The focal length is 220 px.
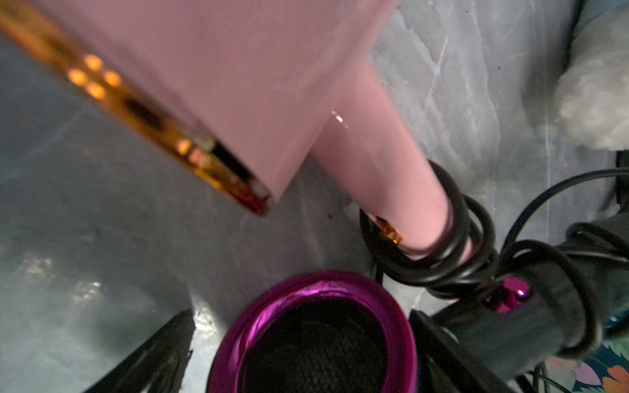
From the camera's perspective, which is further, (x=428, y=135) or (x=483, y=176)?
(x=483, y=176)

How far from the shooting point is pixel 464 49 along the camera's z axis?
0.521ft

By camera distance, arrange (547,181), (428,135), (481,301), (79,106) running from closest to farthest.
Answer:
(79,106), (481,301), (428,135), (547,181)

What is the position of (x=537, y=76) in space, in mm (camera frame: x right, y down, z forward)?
(223, -108, 209)

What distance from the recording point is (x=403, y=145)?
8.1 cm

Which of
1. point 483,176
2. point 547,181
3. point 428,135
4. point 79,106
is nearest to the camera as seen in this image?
point 79,106

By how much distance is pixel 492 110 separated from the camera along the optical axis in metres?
0.184

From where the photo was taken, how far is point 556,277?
0.328 feet

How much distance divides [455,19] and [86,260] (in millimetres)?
241

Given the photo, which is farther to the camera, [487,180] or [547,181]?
[547,181]

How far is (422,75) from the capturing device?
0.143 metres

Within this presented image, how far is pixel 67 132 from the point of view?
0.075 meters

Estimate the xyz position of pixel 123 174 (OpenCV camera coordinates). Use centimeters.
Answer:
(-6.8, -0.8, 8.3)

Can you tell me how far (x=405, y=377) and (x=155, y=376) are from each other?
8.0 centimetres

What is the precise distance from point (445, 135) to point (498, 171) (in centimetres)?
8.5

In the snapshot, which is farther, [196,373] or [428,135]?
[428,135]

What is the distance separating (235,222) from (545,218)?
1.160ft

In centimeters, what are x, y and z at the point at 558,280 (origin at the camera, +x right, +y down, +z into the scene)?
(11.5, 3.5, 9.9)

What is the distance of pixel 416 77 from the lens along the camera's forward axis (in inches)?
5.57

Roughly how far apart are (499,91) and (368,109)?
0.190 metres

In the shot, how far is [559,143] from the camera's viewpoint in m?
0.251

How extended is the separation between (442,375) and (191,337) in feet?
0.302

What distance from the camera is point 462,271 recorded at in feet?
0.320
